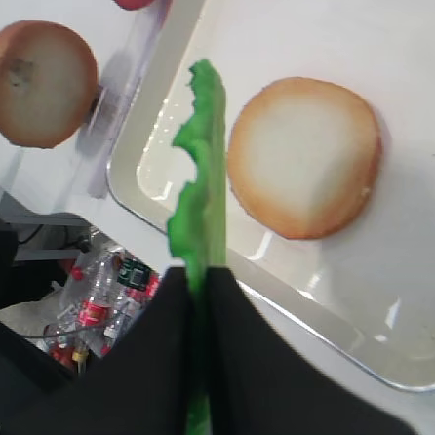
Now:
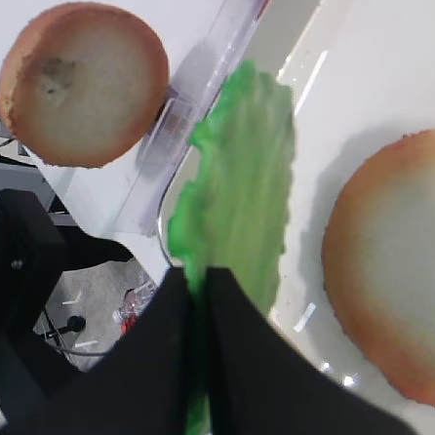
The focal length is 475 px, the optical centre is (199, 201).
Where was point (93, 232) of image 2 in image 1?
[44, 211]
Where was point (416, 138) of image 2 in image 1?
[270, 87]
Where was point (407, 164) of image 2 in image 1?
[268, 102]
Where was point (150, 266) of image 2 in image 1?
[100, 223]
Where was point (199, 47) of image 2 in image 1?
[118, 53]
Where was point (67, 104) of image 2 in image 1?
[27, 96]
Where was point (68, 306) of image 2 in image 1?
out of view
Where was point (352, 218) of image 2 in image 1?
[241, 141]
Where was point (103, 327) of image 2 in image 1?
hidden
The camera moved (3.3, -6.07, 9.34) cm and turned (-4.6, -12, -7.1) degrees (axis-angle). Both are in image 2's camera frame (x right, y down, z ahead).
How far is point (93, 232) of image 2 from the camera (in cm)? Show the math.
Same point in image 1: (44, 211)
Lens distortion: small
With the camera's turn undone = (44, 211) rotated by (4.6, 12, 7.1) degrees = (150, 161)
Shift in y = 161 − 232 = -71 px
Pixels from centre = 161 − 201 = -40 px
Depth = (focal length × move down − pixels from centre × move ahead) ÷ shift = (475 × (-6.07) − (-40) × 9.34) ÷ (-71) = (-2883.25 − (-373.6)) ÷ (-71) = -2509.65 ÷ (-71) = 35.3 cm
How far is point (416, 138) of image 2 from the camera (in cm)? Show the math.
Same point in image 1: (270, 87)
Lens distortion: small
With the camera's turn undone = (270, 87) rotated by (4.6, 12, 7.1) degrees = (397, 55)
Shift in y = 55 − 138 = -83 px
Pixels from centre = 55 − 201 = -146 px
Depth = (focal length × move down − pixels from centre × move ahead) ÷ shift = (475 × (-6.07) − (-146) × 9.34) ÷ (-83) = (-2883.25 − (-1363.64)) ÷ (-83) = -1519.61 ÷ (-83) = 18.3 cm
